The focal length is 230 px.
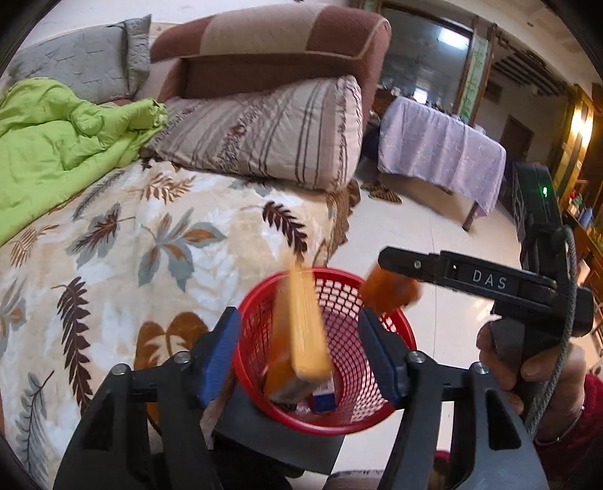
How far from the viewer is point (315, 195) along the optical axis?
479mm

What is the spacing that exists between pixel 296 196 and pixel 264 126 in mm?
191

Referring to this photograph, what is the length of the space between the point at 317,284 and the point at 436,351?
731 mm

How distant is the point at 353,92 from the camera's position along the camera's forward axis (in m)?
0.43

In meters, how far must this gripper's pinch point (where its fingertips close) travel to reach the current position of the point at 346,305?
0.20

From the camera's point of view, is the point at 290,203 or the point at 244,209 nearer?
the point at 244,209

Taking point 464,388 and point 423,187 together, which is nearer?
point 464,388

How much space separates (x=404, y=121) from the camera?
136.0 cm

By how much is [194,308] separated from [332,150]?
36.8cm

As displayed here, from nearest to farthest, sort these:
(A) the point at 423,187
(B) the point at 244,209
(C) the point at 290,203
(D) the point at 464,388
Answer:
1. (D) the point at 464,388
2. (B) the point at 244,209
3. (C) the point at 290,203
4. (A) the point at 423,187

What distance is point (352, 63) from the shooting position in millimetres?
427

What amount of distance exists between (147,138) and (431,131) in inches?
66.30

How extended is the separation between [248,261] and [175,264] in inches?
3.93

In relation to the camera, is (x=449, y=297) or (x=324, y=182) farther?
(x=449, y=297)

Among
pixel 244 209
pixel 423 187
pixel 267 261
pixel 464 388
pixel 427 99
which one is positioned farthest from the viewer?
pixel 427 99

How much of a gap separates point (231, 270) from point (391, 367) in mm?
253

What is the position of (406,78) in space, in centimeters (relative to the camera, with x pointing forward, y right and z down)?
(230.1, 148.3, -242.1)

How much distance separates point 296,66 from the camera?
0.51m

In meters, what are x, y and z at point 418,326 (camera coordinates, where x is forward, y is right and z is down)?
(0.803, 0.467, 0.295)

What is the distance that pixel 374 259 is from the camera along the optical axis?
105.6 centimetres

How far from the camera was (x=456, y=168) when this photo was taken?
1.36m

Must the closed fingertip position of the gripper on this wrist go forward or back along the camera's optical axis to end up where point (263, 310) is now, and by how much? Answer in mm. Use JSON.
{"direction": "forward", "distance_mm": 139}

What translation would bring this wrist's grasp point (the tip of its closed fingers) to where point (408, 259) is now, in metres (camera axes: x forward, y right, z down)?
(0.019, 0.075, -0.029)

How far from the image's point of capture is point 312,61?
18.34 inches

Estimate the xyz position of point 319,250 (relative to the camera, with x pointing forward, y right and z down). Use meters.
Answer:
(0.473, 0.038, -0.003)

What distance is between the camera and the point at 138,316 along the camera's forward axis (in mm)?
203

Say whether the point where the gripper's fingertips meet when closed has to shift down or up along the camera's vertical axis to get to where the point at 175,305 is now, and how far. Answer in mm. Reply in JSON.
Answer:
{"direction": "down", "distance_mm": 26}
